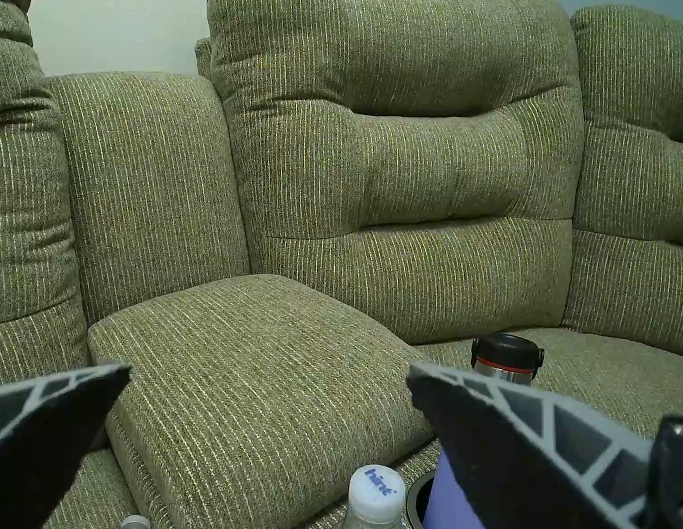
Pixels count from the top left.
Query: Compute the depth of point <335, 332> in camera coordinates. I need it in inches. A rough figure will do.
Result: 20 inches
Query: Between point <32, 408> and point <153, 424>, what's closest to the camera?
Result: Point <32, 408>
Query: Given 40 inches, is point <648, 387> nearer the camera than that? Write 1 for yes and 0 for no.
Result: 1
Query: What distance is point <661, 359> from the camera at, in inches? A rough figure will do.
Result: 31 inches
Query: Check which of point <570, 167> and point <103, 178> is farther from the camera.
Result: Point <570, 167>
